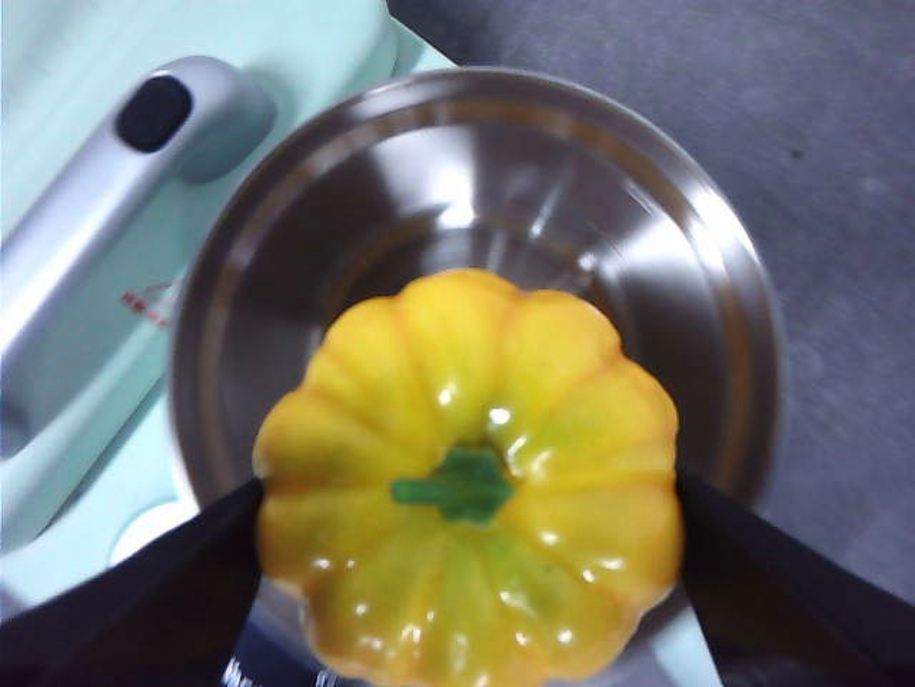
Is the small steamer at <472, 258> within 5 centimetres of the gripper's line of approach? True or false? True
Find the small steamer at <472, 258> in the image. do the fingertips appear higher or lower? Lower
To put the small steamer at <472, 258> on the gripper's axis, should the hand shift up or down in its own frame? Up
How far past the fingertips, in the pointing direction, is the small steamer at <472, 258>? 3.7 inches
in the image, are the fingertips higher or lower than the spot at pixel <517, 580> Higher
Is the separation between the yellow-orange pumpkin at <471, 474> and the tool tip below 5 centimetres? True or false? True
